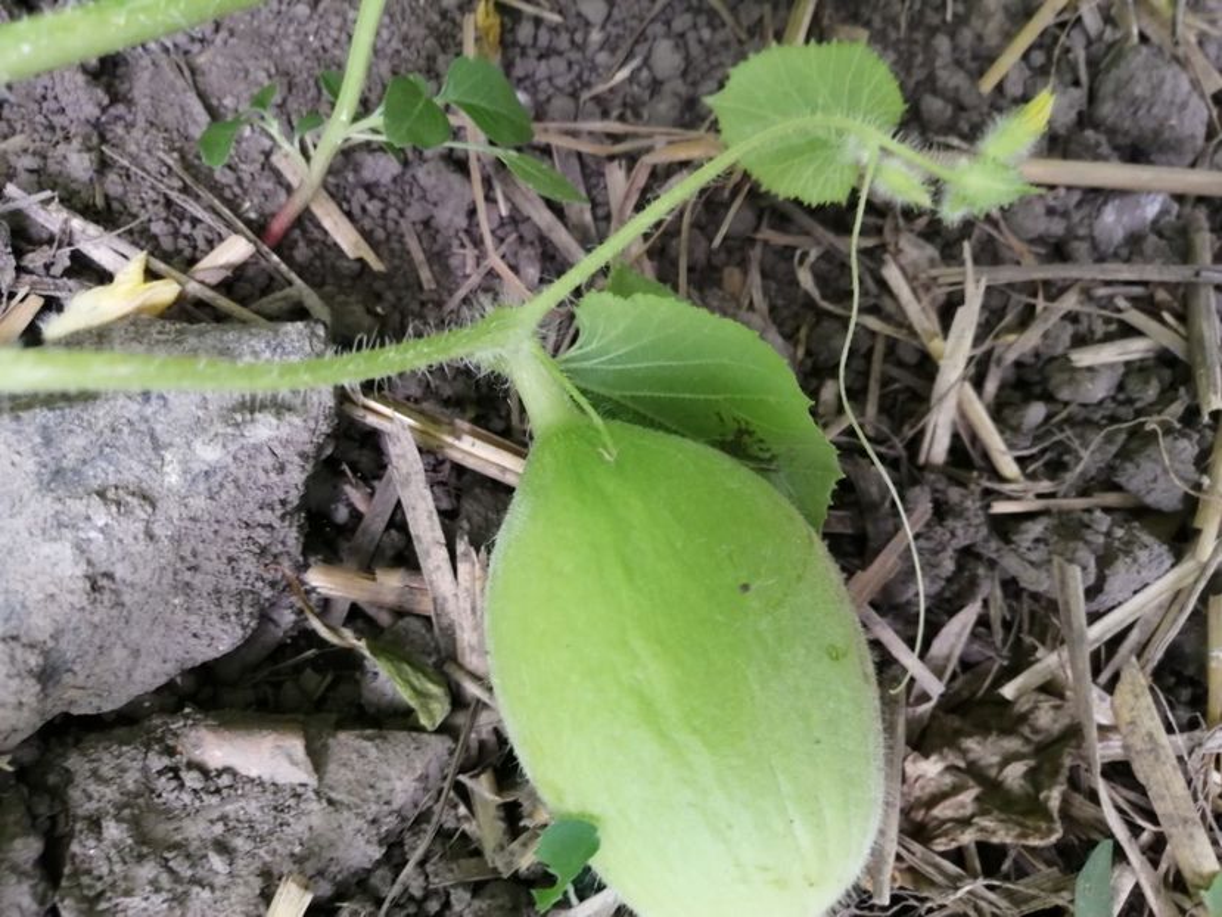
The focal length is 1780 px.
How far off is the plant stem near (x=538, y=386) from whoever took this picture?
Answer:
0.309 meters
how much deeper in the frame is the gray rock near (x=1150, y=106) than the yellow flower petal near (x=114, y=301)
Answer:
0.050 meters
Compute the depth of the dry grass stalk near (x=938, y=353) in camera coordinates.
Answer:
0.356 meters
Depth estimate for the green leaf near (x=702, y=388), please.
Answer:
0.319 meters
Which of pixel (x=1134, y=373) and pixel (x=647, y=618) is at the greater distance from the camera?
Answer:
Pixel (x=1134, y=373)
the depth at the dead leaf fragment near (x=991, y=774)?
Answer:
0.339 meters
